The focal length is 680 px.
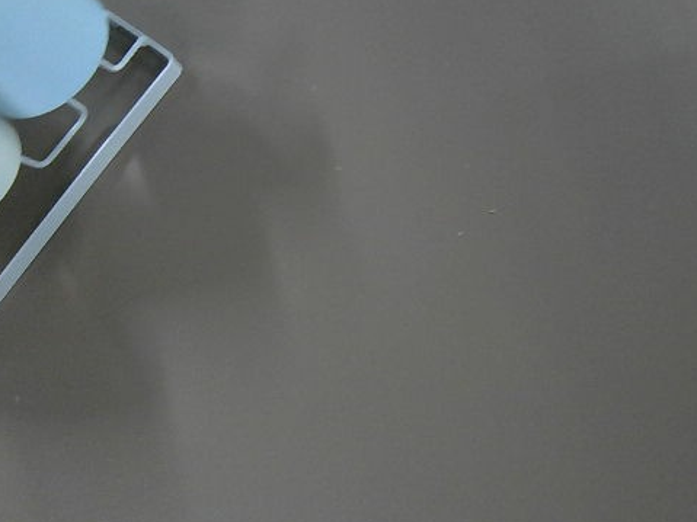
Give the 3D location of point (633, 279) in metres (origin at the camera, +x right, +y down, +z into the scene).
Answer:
(0.149, 0.010, 0.346)

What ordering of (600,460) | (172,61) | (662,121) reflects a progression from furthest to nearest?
(172,61) > (662,121) > (600,460)

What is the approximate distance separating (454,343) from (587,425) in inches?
3.05

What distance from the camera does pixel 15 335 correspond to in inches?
15.53

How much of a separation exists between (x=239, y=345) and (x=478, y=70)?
204mm

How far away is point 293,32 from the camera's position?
40.2 centimetres

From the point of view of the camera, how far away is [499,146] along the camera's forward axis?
37.0 centimetres

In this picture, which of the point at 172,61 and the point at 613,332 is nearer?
the point at 613,332

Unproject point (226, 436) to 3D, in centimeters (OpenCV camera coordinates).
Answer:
(-6.4, 9.3, 36.5)

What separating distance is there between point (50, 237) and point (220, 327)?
11.7 centimetres

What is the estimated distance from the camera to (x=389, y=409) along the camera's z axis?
1.161 feet

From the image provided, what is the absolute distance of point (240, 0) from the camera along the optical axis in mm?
411

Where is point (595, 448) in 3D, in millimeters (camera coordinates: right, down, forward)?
(124, 94, 334)

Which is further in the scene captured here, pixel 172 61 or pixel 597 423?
pixel 172 61

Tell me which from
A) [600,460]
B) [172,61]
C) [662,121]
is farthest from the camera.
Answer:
[172,61]

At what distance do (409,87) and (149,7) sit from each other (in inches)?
6.73

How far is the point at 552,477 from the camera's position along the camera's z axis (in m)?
0.335

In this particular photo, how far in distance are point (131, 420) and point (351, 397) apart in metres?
0.120

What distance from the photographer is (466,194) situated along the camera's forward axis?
1.207 feet

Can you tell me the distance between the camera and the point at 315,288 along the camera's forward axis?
1.220ft

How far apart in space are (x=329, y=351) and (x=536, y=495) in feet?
0.418

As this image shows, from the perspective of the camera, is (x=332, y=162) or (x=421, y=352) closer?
(x=421, y=352)

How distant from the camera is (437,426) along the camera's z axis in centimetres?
34.9
